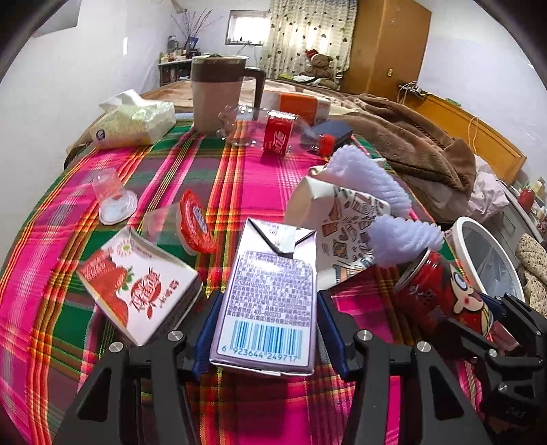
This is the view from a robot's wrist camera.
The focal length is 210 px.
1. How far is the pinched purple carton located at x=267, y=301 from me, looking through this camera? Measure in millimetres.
Maybe 83 millimetres.
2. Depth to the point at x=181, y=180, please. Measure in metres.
0.207 metres or so.
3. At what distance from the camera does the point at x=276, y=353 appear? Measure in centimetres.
Somewhere near 7.0 centimetres.
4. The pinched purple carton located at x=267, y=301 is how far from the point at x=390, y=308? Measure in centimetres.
My estimate is 11.2 centimetres.
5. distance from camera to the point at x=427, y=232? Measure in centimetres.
Around 12.3 centimetres.
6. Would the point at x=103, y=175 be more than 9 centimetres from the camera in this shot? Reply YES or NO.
YES
